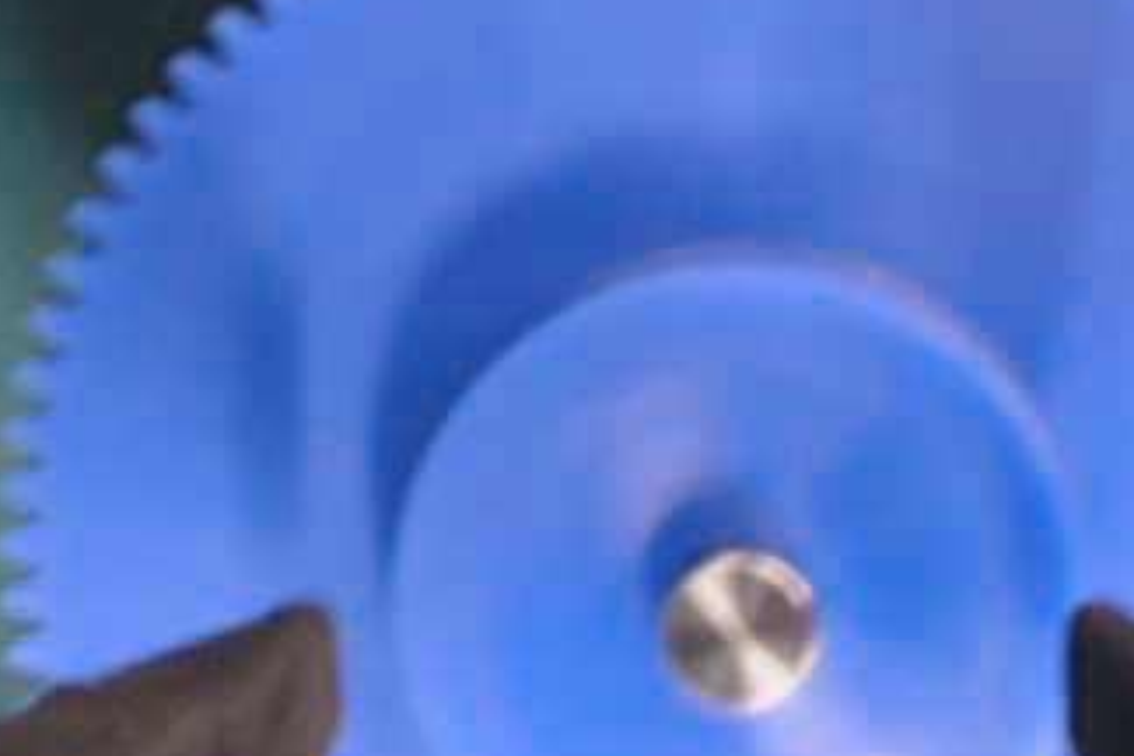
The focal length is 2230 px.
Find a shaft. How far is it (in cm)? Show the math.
Position in the image: (736, 624)
Opposite edges: (687, 572), (799, 683)
Apparent size = √((799 − 687)² + (683 − 572)²) = 158 px
Actual size ≈ 1.2 cm
Depth = focal length × actual size ÷ apparent size = 2230 × 1.2 ÷ 158 = 16.9 cm
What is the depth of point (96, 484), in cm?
18.5
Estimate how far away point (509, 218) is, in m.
0.18
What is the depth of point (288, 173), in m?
0.18
